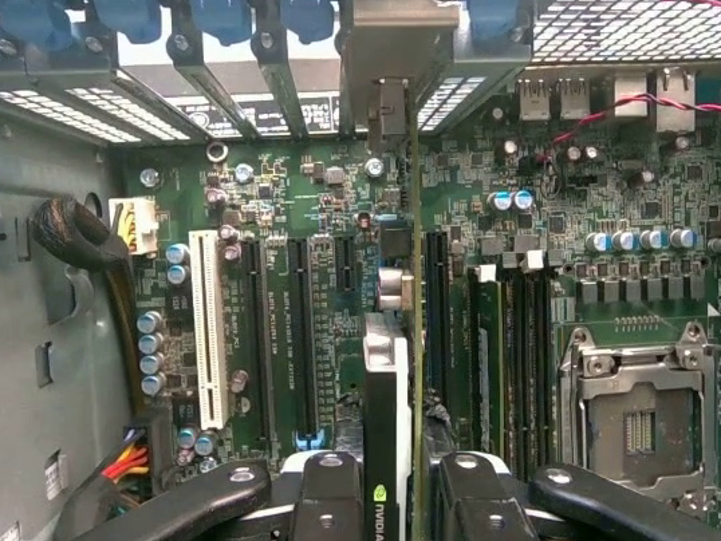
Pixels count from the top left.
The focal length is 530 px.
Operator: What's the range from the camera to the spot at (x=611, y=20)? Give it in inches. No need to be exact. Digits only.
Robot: 6
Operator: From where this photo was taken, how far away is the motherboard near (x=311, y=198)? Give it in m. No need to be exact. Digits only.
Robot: 0.24
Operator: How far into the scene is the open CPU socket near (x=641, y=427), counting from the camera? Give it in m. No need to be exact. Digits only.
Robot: 0.25
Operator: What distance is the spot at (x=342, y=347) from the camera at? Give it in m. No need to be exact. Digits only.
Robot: 0.24
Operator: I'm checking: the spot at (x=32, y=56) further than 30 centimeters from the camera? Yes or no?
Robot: No.
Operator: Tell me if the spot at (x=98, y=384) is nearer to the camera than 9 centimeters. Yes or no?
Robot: No.
